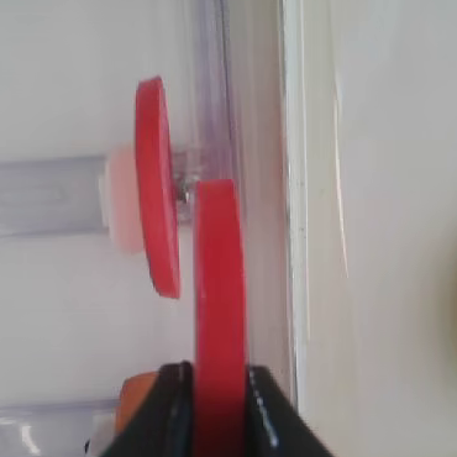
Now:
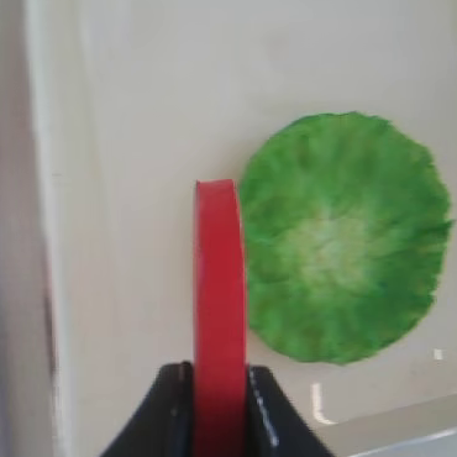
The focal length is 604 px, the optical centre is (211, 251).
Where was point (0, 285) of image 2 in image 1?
[248, 328]
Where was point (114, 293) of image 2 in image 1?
[349, 339]
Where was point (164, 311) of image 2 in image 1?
[397, 359]
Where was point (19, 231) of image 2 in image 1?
[266, 281]
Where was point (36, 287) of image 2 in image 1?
[279, 331]
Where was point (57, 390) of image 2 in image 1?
hidden
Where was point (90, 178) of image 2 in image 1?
[335, 232]
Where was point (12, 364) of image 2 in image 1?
hidden
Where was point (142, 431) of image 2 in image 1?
on the gripper
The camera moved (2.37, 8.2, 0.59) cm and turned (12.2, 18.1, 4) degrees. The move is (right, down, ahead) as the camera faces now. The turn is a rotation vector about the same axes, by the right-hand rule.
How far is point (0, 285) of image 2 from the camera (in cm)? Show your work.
Same point in image 1: (248, 328)
Lens distortion: small
Without the rotation = (248, 328) rotated by (-12.2, -18.1, -4) degrees = (61, 474)
Shift in y = 474 - 285 = 189 px
Pixels from centre = 474 - 251 = 223 px
Depth = (focal length * move down - pixels from centre * move ahead) / shift = (604 * 8.2 - 223 * 0.59) / 189 = (4952.8 - 131.57) / 189 = 4821.23 / 189 = 25.5 cm
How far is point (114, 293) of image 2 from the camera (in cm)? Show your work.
Same point in image 1: (349, 339)
Lens distortion: small
Without the rotation = (349, 339) rotated by (-12.2, -18.1, -4) degrees = (168, 470)
Shift in y = 470 - 293 = 177 px
Pixels from centre = 470 - 251 = 219 px
Depth = (focal length * move down - pixels from centre * move ahead) / shift = (604 * 8.2 - 219 * 0.59) / 177 = (4952.8 - 129.21) / 177 = 4823.59 / 177 = 27.3 cm
